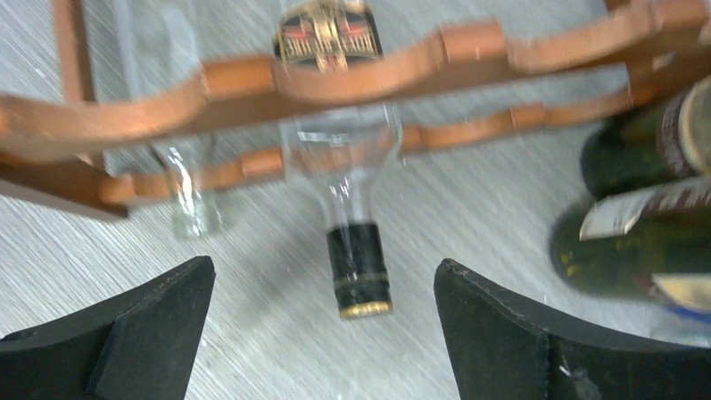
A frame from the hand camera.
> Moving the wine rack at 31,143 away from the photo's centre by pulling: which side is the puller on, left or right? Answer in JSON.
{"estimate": "left"}
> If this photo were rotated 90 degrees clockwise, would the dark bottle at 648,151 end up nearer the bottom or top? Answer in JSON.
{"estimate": "bottom"}
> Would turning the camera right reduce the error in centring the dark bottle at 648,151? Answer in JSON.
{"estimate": "yes"}
